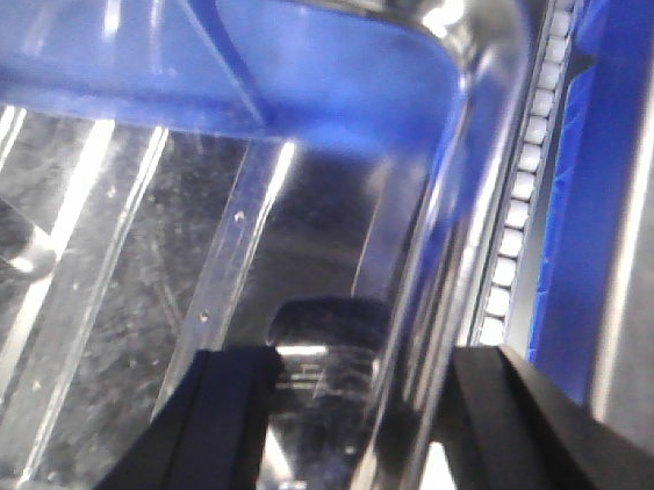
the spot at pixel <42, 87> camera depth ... 25.2 centimeters
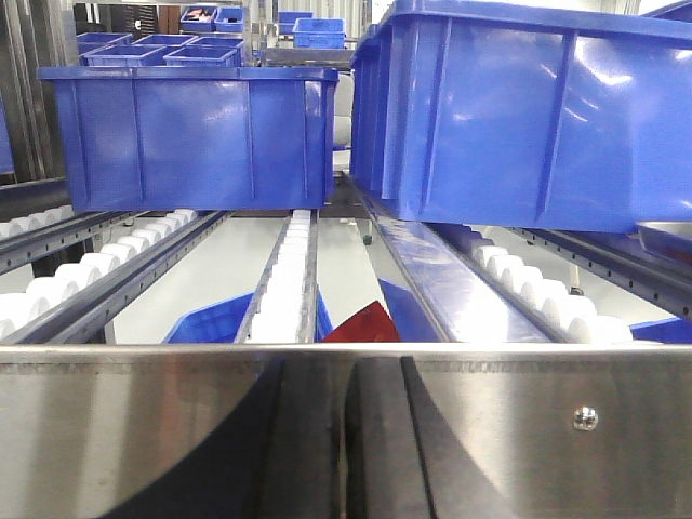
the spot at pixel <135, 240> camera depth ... 50.4 centimeters
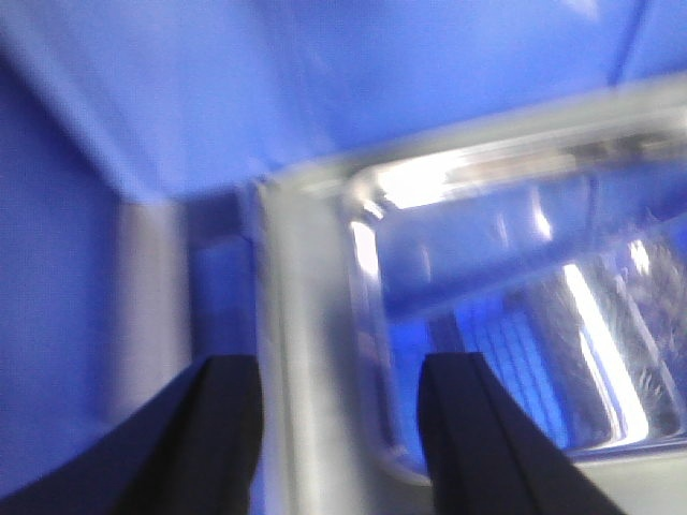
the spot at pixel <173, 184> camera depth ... 34.4 centimeters
